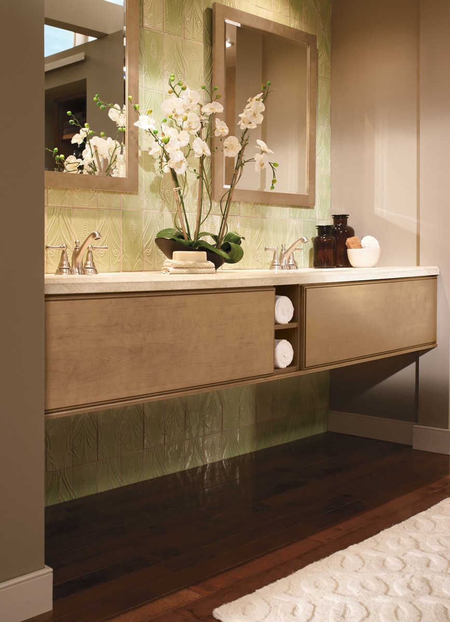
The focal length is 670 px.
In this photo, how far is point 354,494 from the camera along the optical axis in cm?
270

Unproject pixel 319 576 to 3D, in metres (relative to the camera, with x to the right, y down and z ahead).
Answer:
(0.28, 0.78, 1.95)

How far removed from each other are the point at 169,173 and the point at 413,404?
1.73m

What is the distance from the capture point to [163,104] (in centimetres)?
263

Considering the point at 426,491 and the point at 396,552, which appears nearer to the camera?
the point at 396,552

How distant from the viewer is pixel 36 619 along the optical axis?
5.64 ft

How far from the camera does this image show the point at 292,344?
2.59 meters

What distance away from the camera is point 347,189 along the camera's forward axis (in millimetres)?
3672

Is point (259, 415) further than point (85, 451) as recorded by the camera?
Yes

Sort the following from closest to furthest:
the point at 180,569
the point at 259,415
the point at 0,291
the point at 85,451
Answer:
1. the point at 0,291
2. the point at 180,569
3. the point at 85,451
4. the point at 259,415

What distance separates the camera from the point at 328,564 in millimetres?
2027

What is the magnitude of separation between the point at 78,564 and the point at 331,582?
2.51 ft

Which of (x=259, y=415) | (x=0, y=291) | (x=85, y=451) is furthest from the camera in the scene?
(x=259, y=415)

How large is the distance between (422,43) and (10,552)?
294cm

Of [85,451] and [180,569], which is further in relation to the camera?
[85,451]

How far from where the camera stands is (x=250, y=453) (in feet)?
10.8

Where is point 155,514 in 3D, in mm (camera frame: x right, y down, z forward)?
(-257, 752, 2461)

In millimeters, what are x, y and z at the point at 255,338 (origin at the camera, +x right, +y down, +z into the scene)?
(108, 98, 2355)

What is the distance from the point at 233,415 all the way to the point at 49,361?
1.60 meters

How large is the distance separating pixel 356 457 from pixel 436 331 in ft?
2.48

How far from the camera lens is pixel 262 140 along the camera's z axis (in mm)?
3242

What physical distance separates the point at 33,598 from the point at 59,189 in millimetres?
1406

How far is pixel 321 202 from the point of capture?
3.67 metres
